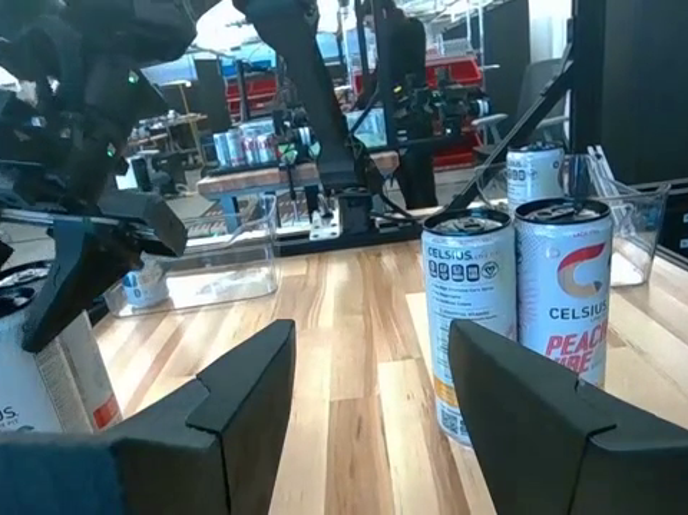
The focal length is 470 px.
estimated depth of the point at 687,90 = 75.7 centimeters.
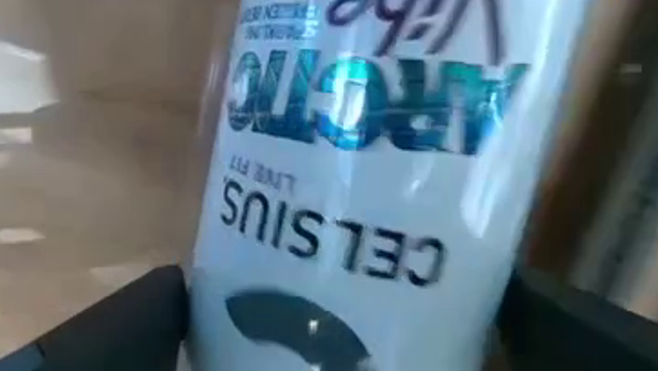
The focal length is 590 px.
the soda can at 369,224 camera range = 7.9 centimeters.
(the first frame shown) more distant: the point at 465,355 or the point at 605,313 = The point at 605,313.
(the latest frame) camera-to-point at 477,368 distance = 9.1 centimeters.
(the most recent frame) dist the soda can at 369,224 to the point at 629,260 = 10.1 centimeters.
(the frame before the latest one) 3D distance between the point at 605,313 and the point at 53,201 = 34.2 centimeters.
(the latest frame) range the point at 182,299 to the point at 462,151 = 5.3 centimeters.
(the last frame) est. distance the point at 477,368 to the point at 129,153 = 7.9 centimeters.
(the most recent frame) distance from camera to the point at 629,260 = 15.2 centimeters.
